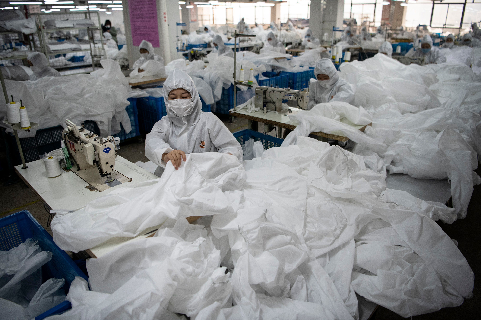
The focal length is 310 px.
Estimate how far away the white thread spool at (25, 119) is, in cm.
216.0
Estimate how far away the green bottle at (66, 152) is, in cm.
211.7
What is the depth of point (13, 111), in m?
2.145
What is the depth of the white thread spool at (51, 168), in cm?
202.0
